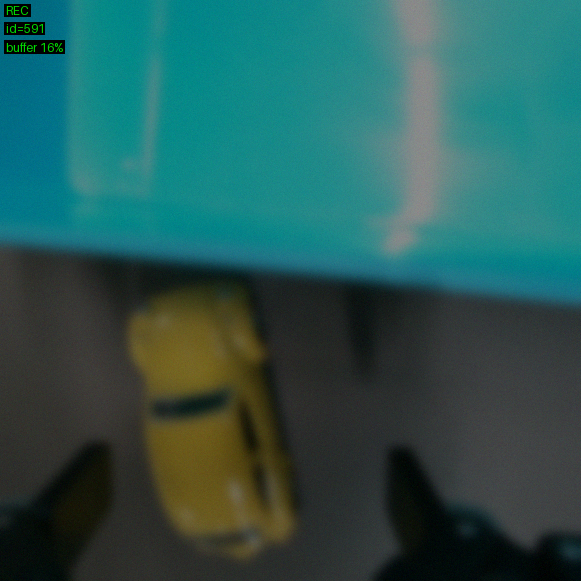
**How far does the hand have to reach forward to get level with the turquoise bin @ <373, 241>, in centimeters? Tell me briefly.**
0.6 centimeters in the pointing direction.

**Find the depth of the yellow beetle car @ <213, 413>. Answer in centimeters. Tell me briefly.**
About 16.0 centimeters.

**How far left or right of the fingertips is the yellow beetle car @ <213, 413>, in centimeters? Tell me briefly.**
1.2 centimeters left, approximately.

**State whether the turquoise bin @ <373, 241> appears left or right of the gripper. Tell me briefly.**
Hmm, right.

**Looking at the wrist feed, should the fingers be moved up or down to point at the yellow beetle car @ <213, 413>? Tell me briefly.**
Up, in the camera frame.

